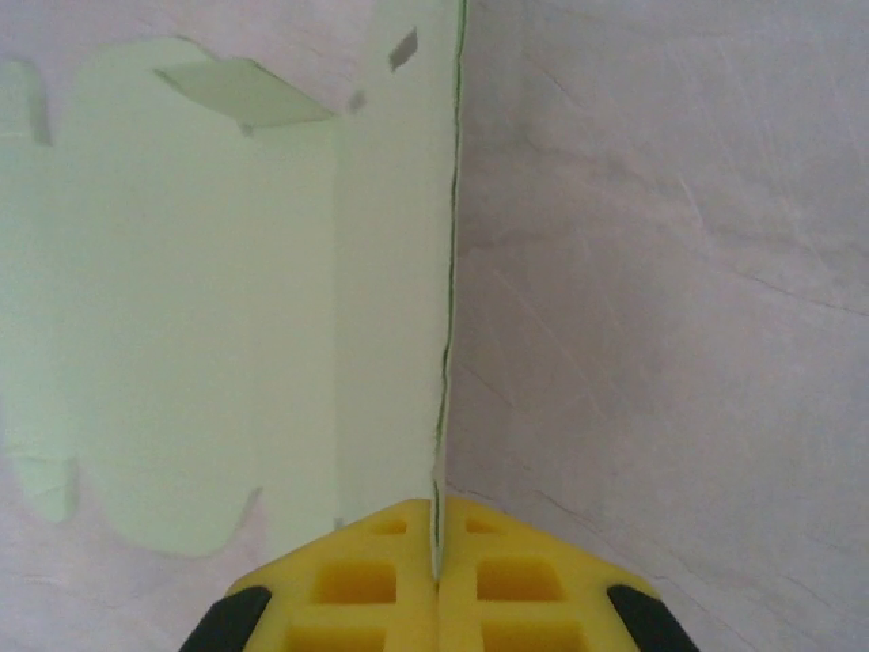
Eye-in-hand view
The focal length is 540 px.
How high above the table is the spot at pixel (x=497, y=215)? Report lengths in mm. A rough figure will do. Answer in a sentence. Relative to the table, the height of the spot at pixel (x=497, y=215) is 0 mm.
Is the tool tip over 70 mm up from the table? yes
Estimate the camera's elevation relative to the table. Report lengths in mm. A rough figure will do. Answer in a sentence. The camera is 182 mm above the table.
